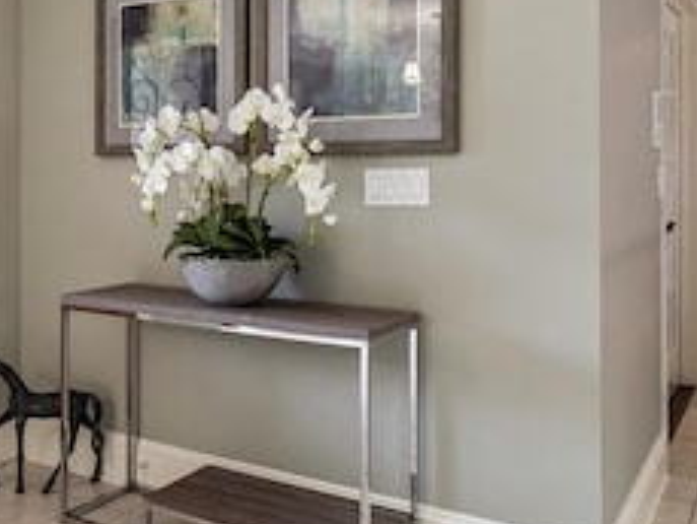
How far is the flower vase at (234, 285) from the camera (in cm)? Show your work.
Edges: (179, 271), (288, 272)
Actual span ≈ 34.2 cm
Span in pixels = √((288 − 179)² + (272 − 271)²) = 109 px
Focal length ≈ 850 px
Distance = focal length × actual span ÷ span in pixels = 850 × 34.2 ÷ 109 = 266.7 cm
